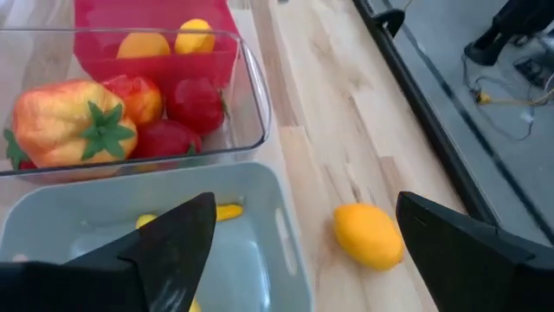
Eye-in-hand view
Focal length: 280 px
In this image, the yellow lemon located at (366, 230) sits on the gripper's right.
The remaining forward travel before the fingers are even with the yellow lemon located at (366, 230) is 5.2 inches.
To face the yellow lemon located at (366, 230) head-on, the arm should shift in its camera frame down.
